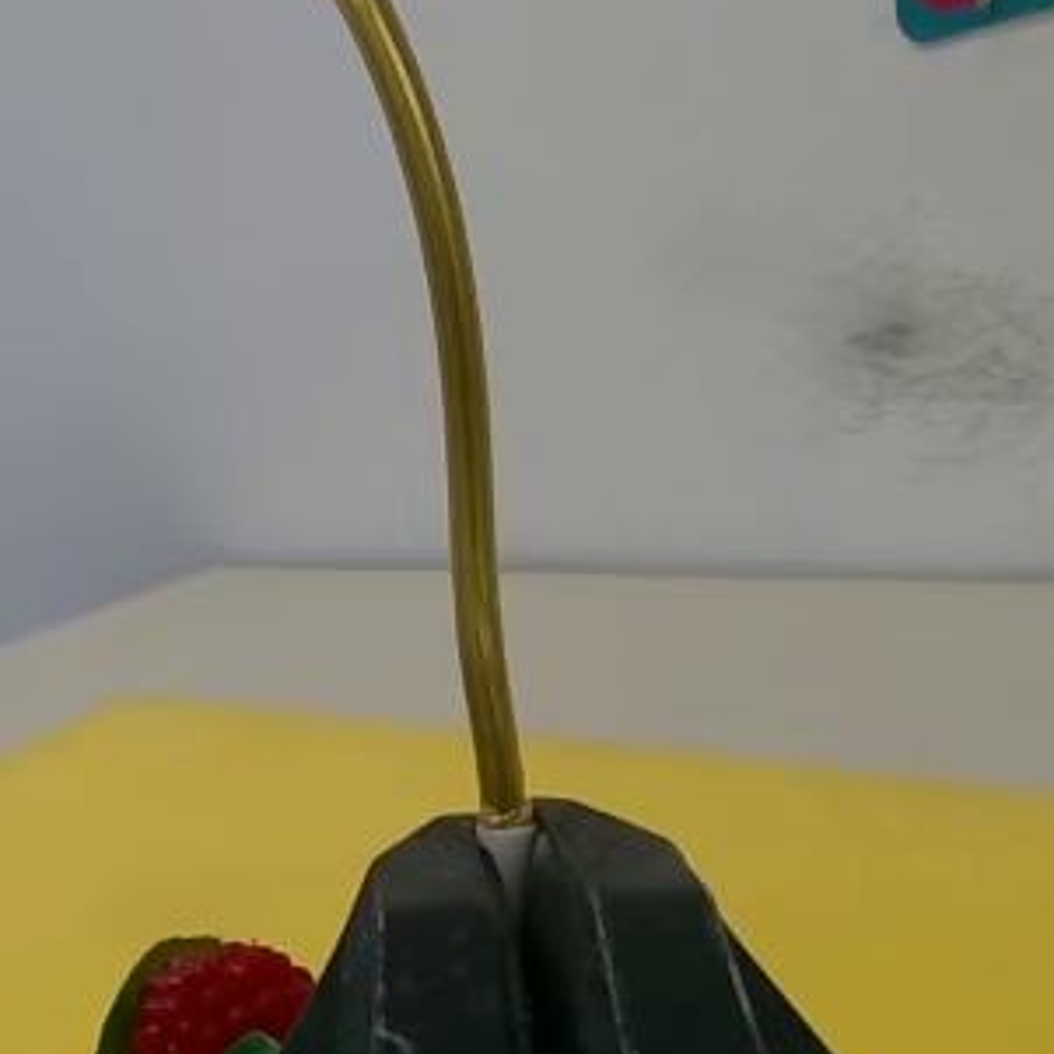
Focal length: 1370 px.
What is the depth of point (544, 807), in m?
0.097
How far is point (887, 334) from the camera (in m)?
0.609
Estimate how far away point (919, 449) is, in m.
0.615
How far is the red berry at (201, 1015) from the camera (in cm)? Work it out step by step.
Actual size ≈ 1.8 cm
Opposite edges: (130, 1051), (299, 967)
Size in pixels = √((299 - 130)² + (1051 - 967)²) = 189 px
Distance from the camera = focal length × actual size / size in pixels = 1370 × 1.8 / 189 = 13.0 cm
